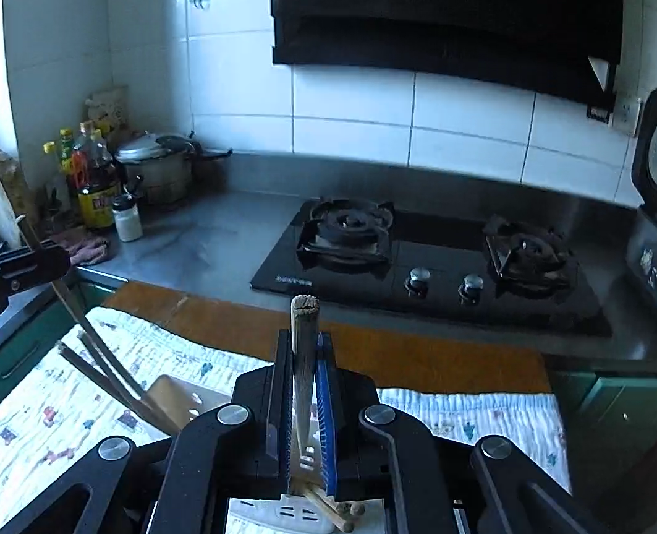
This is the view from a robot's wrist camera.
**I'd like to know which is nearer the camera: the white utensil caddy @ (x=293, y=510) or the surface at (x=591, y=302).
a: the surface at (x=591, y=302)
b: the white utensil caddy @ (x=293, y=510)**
b

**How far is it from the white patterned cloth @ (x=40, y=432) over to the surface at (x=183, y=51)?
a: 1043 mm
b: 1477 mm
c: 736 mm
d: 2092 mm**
a

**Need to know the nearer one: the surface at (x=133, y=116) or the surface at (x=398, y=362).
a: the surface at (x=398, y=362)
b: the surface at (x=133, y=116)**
a

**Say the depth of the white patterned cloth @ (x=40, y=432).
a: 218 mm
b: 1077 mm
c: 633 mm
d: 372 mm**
d

